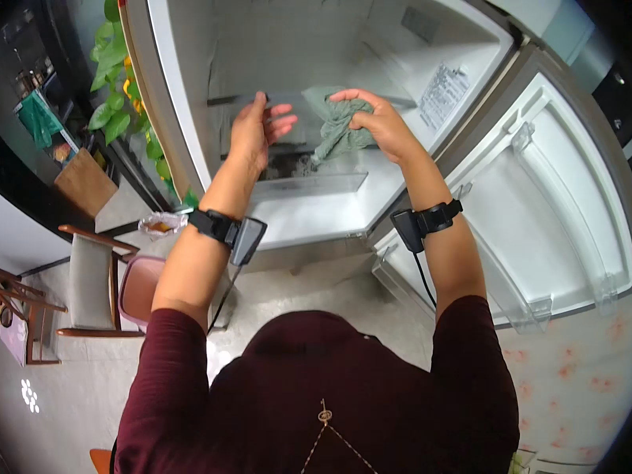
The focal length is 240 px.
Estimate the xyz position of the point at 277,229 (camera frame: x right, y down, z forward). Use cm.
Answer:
(-12.2, -2.2, 75.9)

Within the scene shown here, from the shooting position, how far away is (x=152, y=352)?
201 millimetres

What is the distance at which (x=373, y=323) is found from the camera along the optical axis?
1.420 metres

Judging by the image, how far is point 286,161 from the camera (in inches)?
32.02

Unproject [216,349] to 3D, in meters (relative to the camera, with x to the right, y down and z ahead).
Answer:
(-0.580, 0.668, 1.235)

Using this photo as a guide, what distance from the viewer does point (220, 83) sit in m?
0.540

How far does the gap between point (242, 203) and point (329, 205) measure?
49.3cm

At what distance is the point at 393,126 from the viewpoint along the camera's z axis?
0.295 meters

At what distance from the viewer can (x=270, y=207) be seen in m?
0.764

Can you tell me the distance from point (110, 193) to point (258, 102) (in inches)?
77.68

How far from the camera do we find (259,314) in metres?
1.344

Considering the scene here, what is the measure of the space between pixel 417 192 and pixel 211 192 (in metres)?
0.297

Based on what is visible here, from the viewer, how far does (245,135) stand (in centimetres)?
32.0

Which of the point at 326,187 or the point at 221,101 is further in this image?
the point at 326,187

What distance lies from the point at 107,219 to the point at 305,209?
157.7cm

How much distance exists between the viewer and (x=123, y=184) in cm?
149.0

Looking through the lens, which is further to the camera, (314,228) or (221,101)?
(314,228)

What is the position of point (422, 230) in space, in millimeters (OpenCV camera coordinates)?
(160, -10, 341)

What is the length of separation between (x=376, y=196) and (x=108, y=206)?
1895mm

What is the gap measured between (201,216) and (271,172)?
0.531 metres
